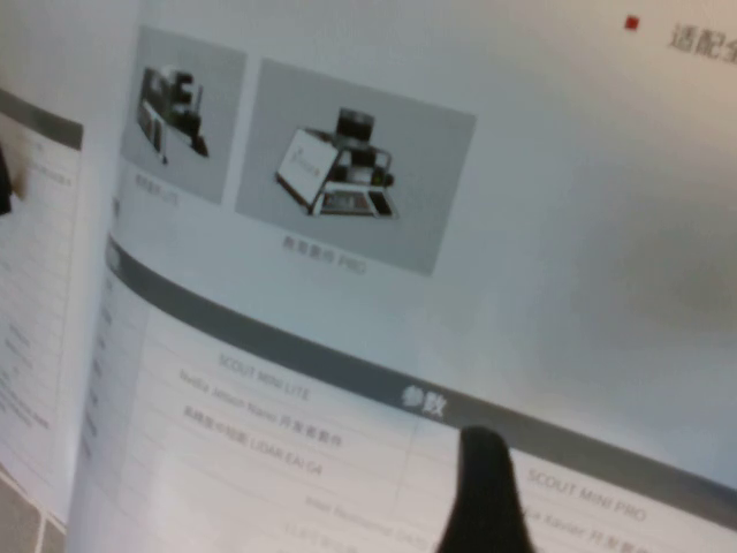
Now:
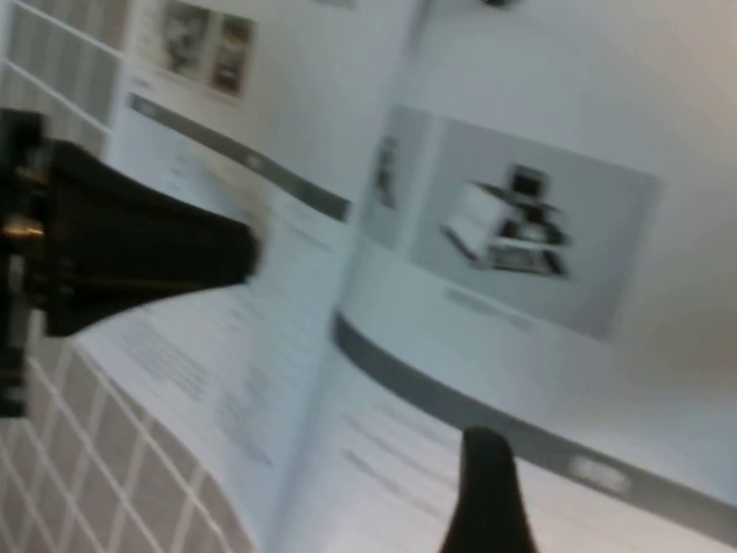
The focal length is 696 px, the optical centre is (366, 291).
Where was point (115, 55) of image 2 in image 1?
out of view
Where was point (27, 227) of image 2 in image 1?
out of view
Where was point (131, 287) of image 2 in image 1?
out of view
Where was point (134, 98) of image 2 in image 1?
out of view
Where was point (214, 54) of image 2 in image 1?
out of view
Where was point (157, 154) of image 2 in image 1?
out of view
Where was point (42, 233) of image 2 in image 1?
out of view
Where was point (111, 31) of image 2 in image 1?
out of view
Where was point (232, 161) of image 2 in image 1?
out of view
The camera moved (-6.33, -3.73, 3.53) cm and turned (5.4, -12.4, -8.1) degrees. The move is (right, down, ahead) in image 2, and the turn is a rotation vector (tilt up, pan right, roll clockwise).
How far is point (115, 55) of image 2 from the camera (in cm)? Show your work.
Match in image 1: out of view, so can't triangulate
Depth by eye ≈ 36.2 cm
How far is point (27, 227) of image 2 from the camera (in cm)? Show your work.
Match in image 1: out of view, so can't triangulate
Depth by eye ≈ 21.3 cm
